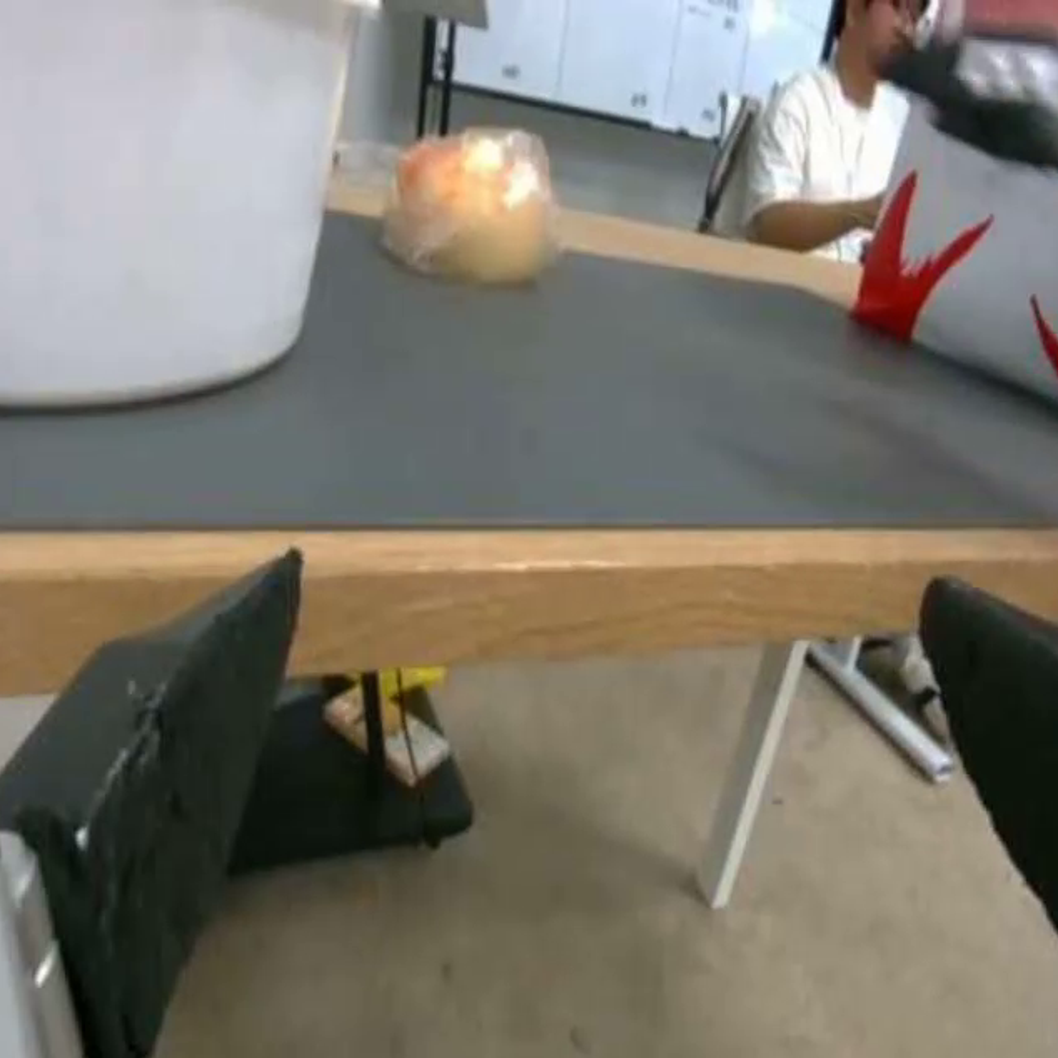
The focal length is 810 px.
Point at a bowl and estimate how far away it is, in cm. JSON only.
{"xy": [27, 182], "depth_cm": 18.8}
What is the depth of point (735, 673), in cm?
193.0
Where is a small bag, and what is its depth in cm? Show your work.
Location: (474, 207)
Opposite edges: (386, 206), (554, 206)
Apparent size = 554 - 386 = 168 px
True size ~ 9.8 cm
Distance = focal length * true size / apparent size = 810 * 9.8 / 168 = 47.3 cm
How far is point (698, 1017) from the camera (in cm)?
115.5
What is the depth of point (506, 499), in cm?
23.9
